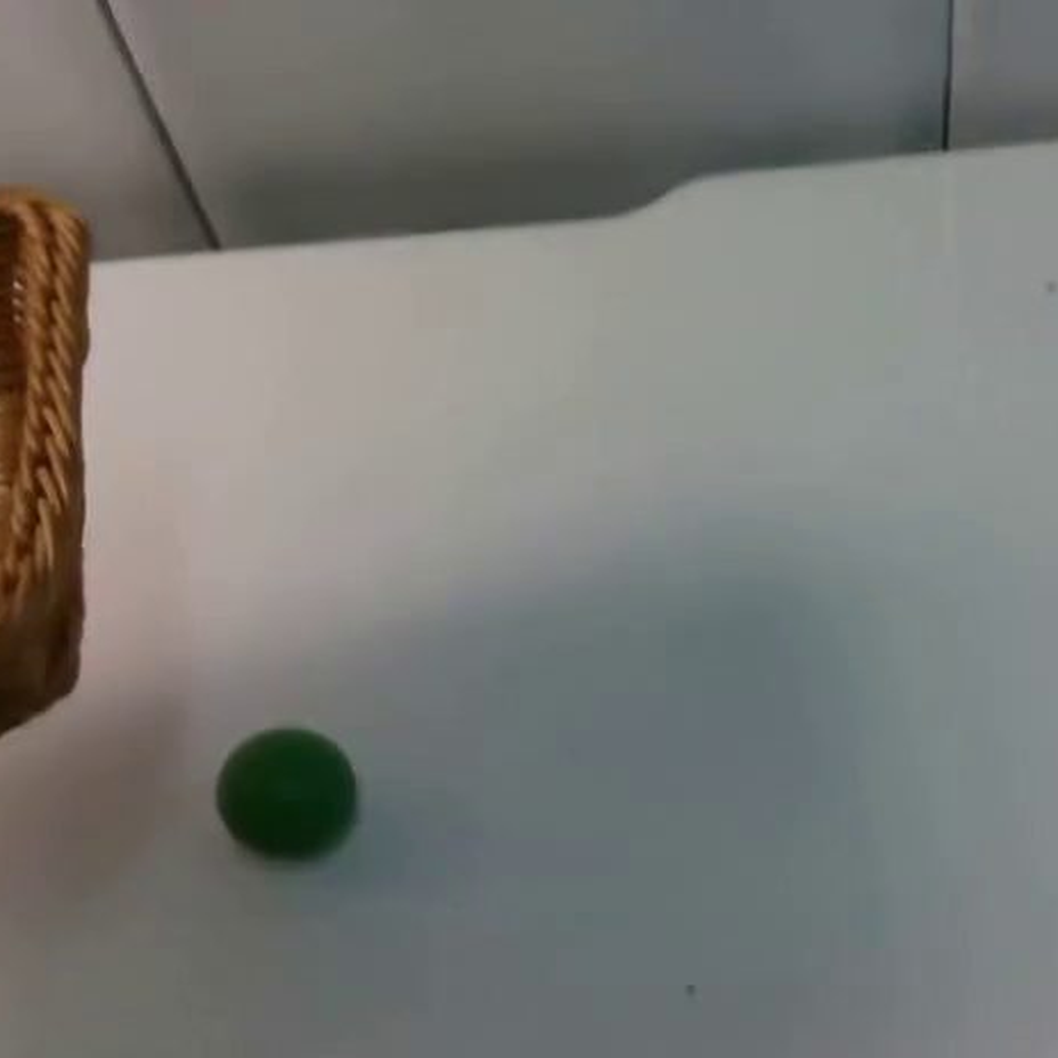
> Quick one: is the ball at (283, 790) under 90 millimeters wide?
Yes
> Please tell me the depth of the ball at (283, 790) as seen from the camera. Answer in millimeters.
The depth is 450 millimeters.
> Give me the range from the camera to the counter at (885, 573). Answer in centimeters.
It's 53.0 centimeters away.
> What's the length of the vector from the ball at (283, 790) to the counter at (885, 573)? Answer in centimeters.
It's about 23.1 centimeters.
